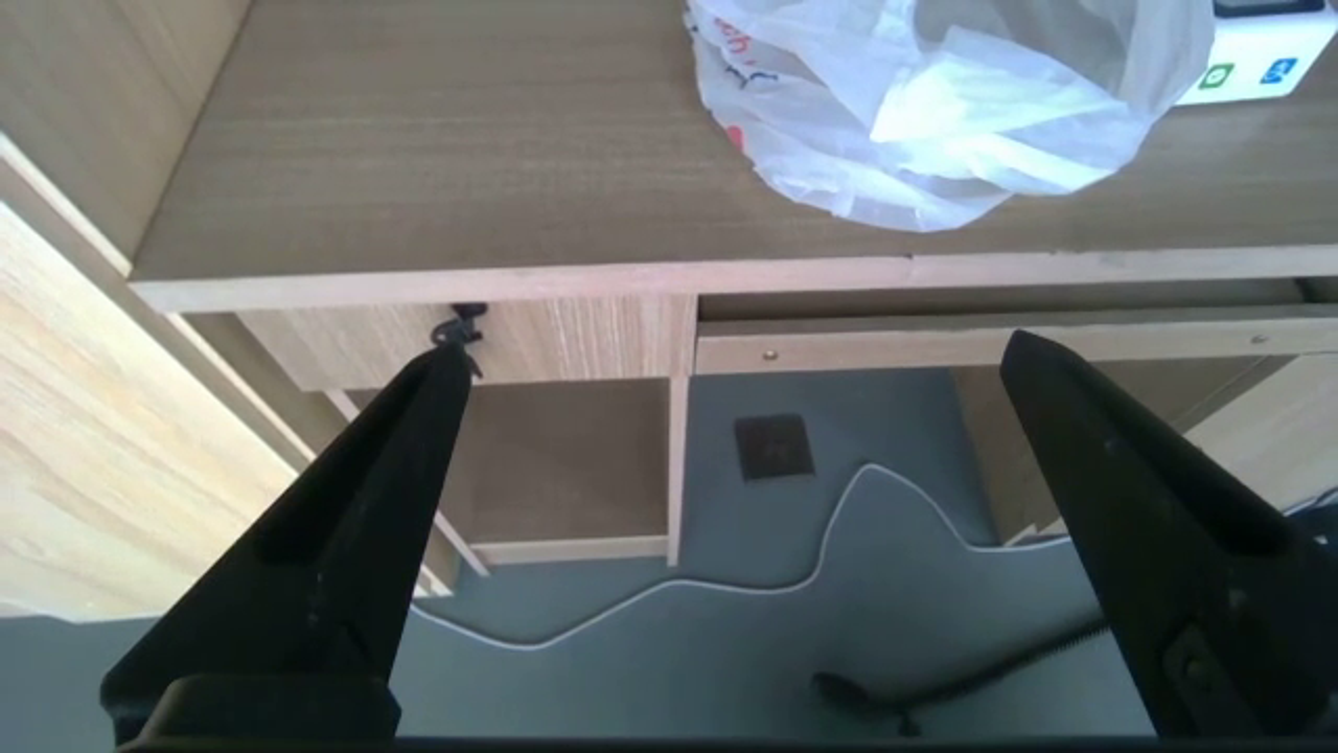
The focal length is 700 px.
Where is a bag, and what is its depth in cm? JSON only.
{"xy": [908, 111], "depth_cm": 34.8}
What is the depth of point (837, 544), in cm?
101.7
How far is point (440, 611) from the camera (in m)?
0.960
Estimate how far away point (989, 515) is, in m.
1.052
